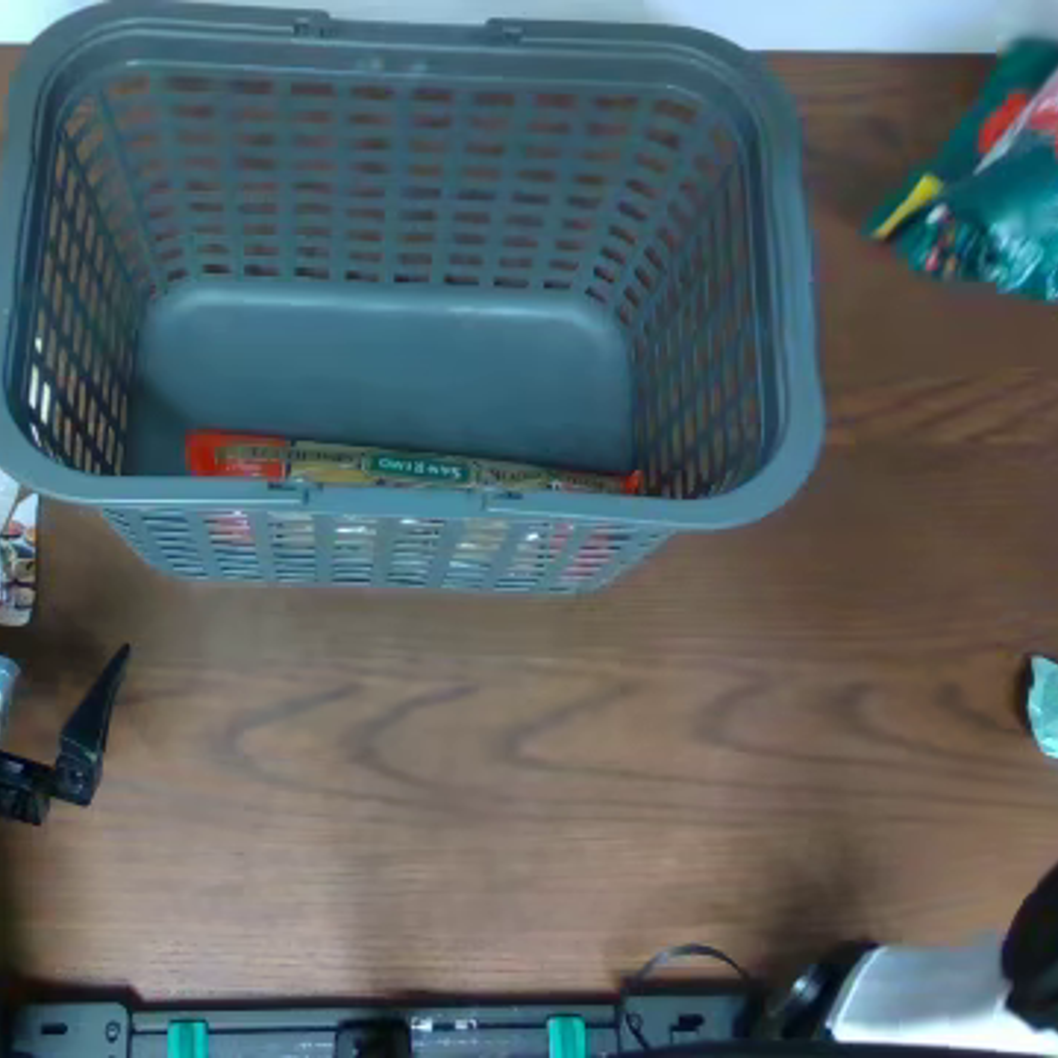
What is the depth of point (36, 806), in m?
0.70
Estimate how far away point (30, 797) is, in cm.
68.7
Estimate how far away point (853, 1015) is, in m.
0.66
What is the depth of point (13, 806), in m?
0.71
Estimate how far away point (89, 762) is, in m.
0.70
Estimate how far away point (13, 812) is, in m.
0.72
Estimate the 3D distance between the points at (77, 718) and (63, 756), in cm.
2.1
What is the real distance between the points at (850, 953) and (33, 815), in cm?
44.1
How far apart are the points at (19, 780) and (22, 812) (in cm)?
4.5
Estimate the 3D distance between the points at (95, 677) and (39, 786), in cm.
7.2
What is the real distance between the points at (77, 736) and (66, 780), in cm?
3.4
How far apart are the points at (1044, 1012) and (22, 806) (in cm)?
47.7
